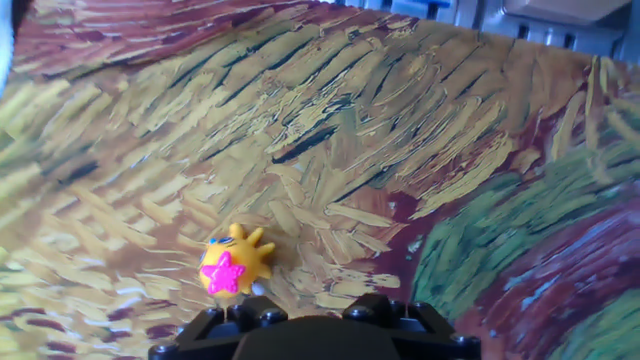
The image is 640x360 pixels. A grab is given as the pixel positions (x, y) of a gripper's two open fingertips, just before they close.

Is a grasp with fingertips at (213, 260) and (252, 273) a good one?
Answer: No

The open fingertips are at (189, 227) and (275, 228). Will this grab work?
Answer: No

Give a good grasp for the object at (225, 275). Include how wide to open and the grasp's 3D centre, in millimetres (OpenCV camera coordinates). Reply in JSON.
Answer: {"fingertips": [[223, 216], [239, 312]], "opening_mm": 78, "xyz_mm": [-73, 71, 360]}

